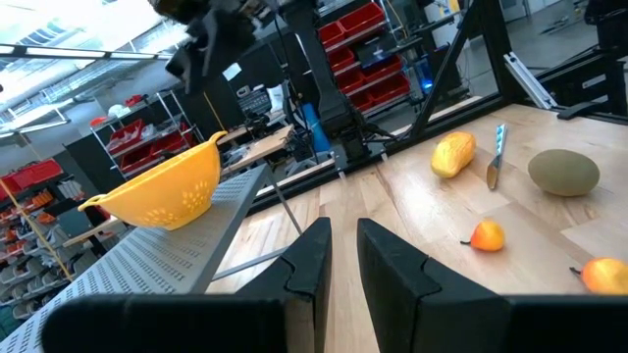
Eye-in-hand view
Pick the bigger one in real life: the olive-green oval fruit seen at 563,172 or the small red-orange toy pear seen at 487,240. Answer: the olive-green oval fruit
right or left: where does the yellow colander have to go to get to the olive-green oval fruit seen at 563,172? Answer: right
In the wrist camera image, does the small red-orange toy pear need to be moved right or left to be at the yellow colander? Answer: left
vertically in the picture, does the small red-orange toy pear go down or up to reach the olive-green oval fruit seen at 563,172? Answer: up
